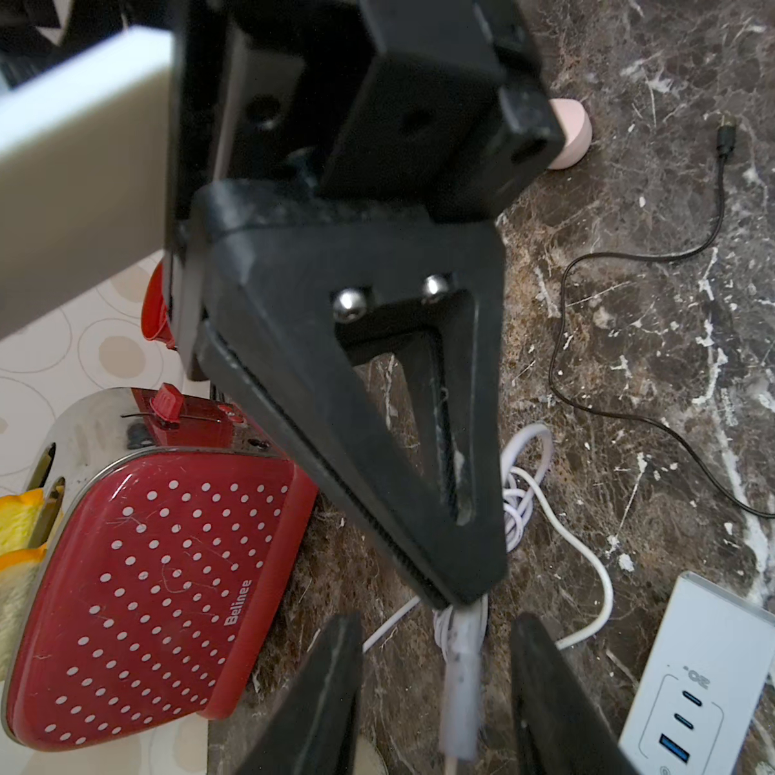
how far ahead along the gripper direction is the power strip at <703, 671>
2.4 in in the pointing direction.
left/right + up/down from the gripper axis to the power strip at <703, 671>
Move 5.0 in right and 4.5 in down.
